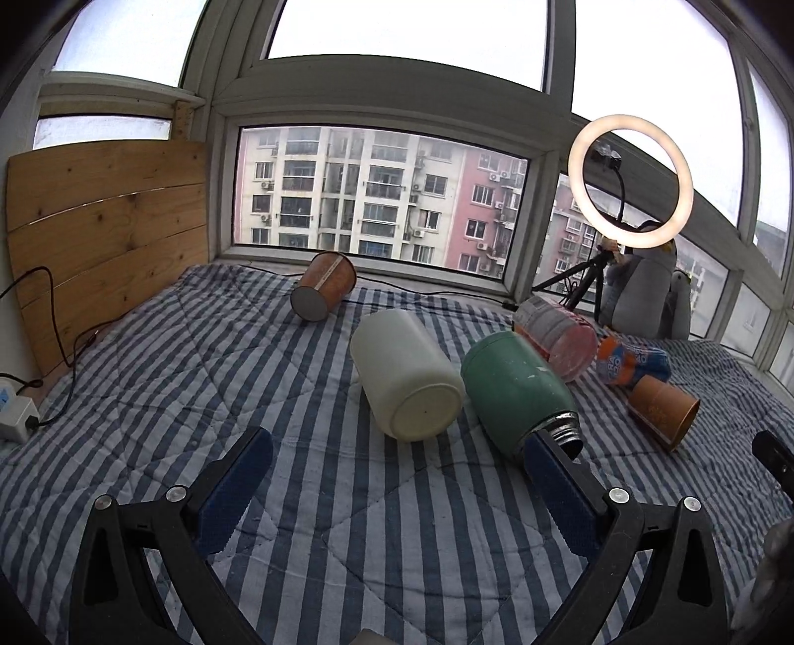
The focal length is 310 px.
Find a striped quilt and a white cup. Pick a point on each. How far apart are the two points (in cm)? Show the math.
Striped quilt: at (348, 520), depth ≈ 16.0 cm
White cup: at (403, 379), depth ≈ 20.2 cm
Offset in the image plane ≈ 8.9 cm
Depth offset = 20.2 - 16.0 = 4.2 cm
Distance = √(offset in the image plane² + depth offset²) = √(8.9² + 4.2²) = 9.8 cm
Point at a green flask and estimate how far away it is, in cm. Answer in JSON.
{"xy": [515, 390], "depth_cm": 21.4}
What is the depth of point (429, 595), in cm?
12.1
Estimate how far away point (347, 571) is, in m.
0.130
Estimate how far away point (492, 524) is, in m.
0.168
